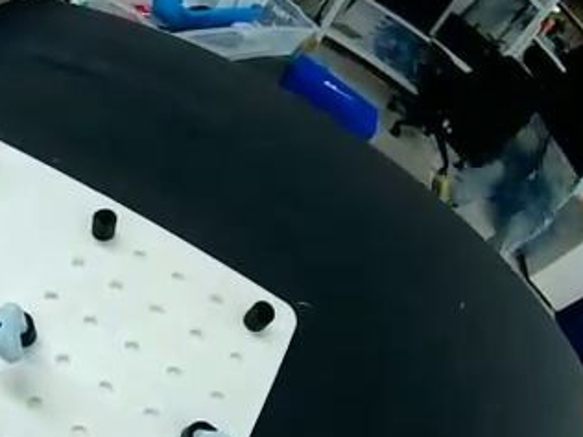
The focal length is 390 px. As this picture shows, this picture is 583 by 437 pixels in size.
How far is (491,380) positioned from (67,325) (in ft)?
0.95

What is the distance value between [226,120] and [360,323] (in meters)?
0.17

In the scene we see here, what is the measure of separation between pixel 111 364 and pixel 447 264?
0.878ft

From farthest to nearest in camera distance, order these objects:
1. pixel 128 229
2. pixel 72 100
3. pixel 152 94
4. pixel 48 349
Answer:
pixel 152 94, pixel 72 100, pixel 128 229, pixel 48 349

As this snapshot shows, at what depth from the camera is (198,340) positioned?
153mm

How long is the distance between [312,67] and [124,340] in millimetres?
1269

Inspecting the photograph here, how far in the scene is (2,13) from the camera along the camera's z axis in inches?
10.69

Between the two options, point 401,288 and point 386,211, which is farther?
point 386,211

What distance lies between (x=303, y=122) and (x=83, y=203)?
20.5 cm

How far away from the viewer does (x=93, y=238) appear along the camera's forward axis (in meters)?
0.16

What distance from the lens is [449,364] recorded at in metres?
0.24

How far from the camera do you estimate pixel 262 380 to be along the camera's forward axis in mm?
156

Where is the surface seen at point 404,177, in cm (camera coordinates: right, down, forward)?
(10.6, -4.2, 35.5)

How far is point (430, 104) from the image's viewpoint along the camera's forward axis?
8.165ft

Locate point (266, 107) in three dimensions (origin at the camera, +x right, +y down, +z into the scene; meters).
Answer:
(-0.016, -0.092, 0.313)

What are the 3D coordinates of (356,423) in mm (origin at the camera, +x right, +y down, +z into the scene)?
(38, 100, 176)

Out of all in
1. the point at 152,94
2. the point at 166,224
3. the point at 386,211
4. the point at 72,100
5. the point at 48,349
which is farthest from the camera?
the point at 386,211

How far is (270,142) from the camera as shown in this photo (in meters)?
0.28

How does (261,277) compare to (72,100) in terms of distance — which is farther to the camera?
(72,100)

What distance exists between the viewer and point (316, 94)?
1.21 metres

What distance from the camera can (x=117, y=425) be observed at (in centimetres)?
11.5

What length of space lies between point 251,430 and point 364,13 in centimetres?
335.0

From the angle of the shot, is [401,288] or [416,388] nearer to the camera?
[416,388]
